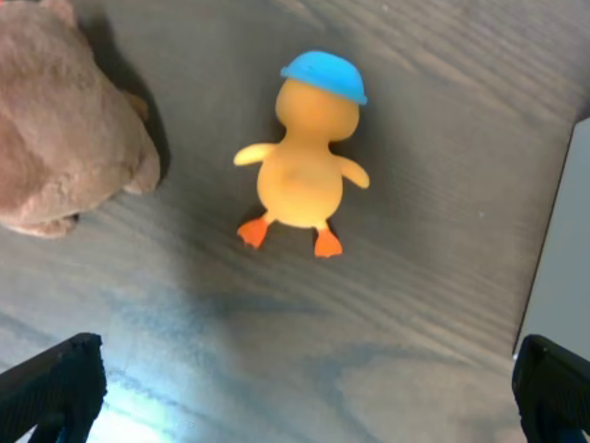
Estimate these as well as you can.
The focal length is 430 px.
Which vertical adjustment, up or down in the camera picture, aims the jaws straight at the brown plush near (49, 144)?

up

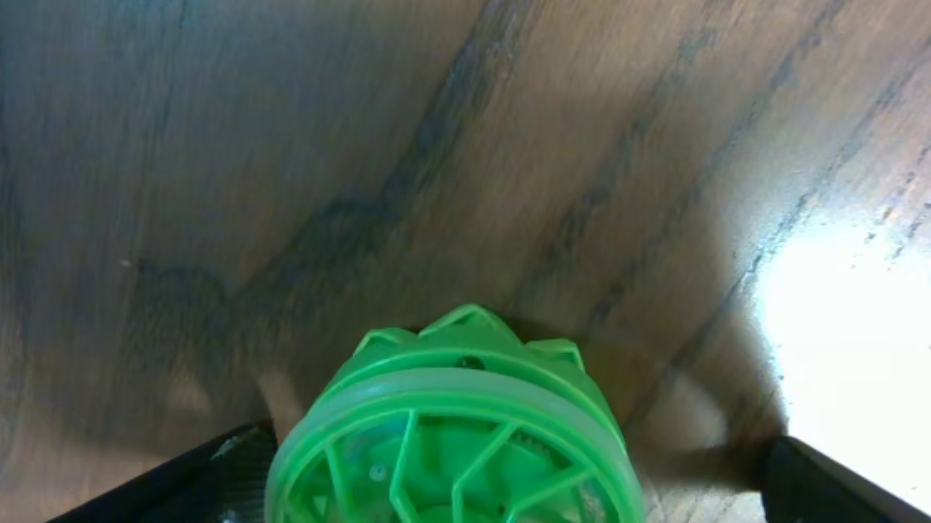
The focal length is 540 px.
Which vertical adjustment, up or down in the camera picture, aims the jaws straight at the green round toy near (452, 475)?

up

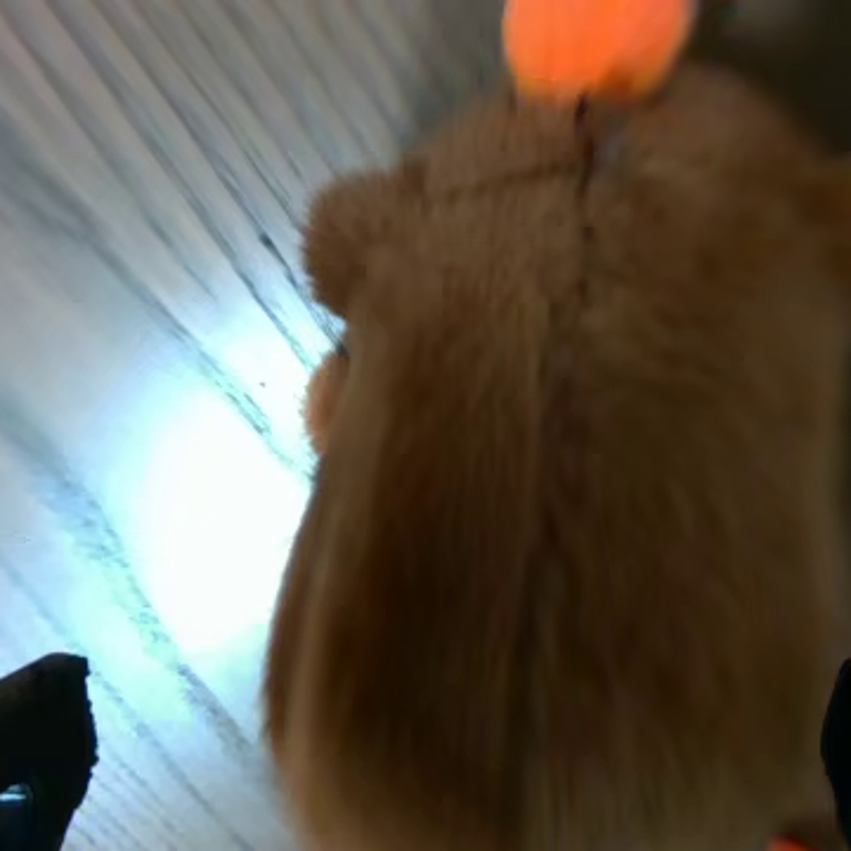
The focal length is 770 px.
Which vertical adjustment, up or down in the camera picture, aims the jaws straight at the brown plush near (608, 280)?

up

